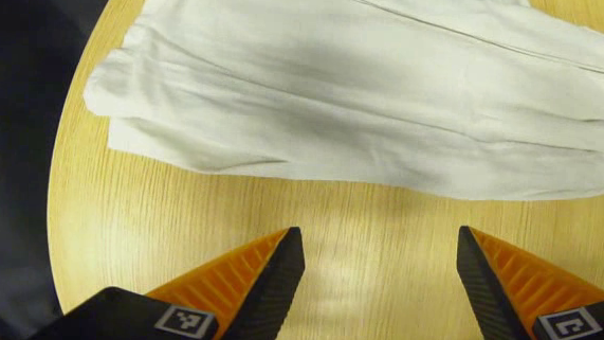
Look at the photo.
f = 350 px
The camera sees pixel [145, 198] at a depth of 26.0cm.
Pixel [275, 182] appears at a camera distance of 25.9cm.
Pixel [308, 128] lies at roughly 24.5cm from the camera.
Of pixel [566, 24] and pixel [203, 322], the one in front from the camera's view is pixel [203, 322].
The actual distance between pixel [271, 35] and pixel [308, 128] is close to 9.2cm.
Straight-line distance, pixel [479, 234] to pixel [203, 322]: 11.8cm.
